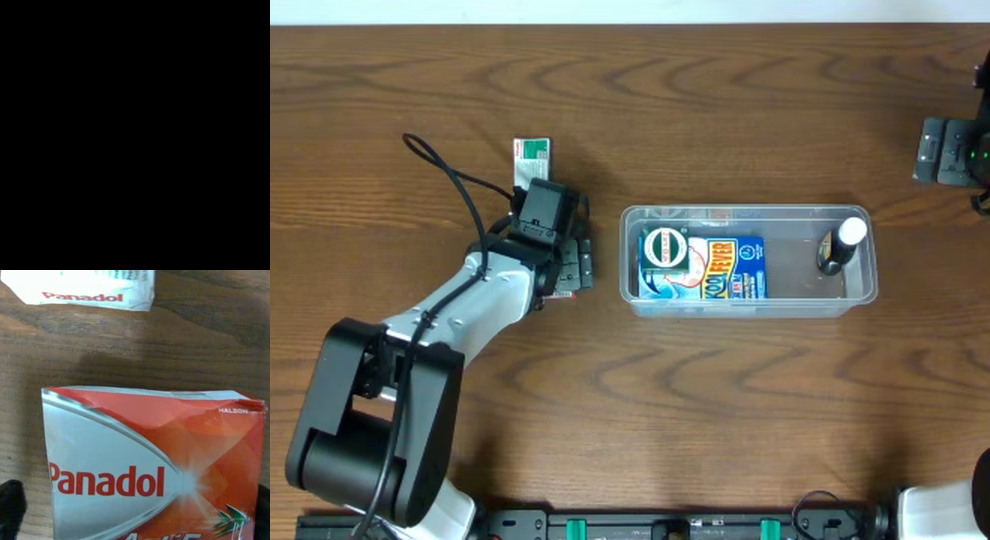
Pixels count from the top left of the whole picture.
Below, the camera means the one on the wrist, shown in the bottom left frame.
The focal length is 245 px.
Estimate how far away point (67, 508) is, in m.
0.07
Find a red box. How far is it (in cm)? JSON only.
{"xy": [152, 466], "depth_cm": 7.1}
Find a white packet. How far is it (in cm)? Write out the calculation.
Location: (81, 287)
Opposite edges: (12, 290), (154, 290)
Apparent size = 154 − 12 = 142 px
Actual size ≈ 4.9 cm
Depth = focal length × actual size ÷ apparent size = 245 × 4.9 ÷ 142 = 8.5 cm
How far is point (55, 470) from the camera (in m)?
0.07
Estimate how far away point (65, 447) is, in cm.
7.2
